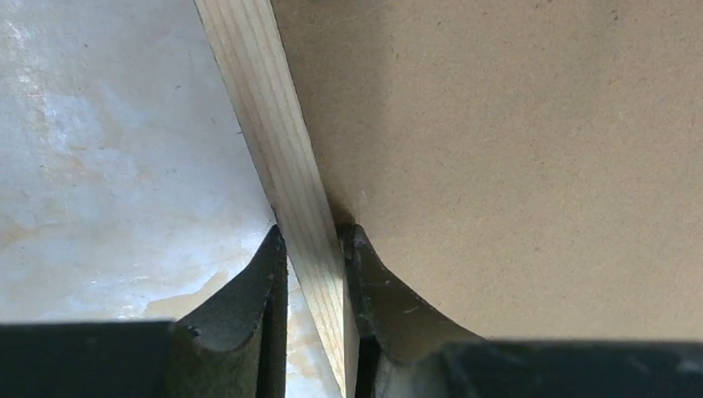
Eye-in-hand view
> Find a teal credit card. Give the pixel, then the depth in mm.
Not in this picture.
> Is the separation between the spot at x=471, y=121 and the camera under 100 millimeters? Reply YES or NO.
NO.
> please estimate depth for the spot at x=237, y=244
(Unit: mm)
156
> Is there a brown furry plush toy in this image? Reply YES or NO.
NO.
